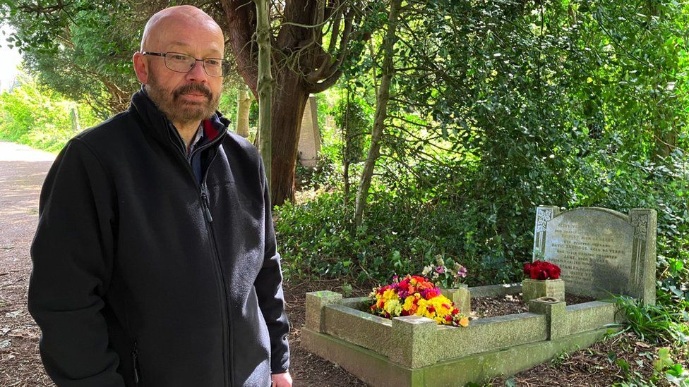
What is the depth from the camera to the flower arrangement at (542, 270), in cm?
559.8
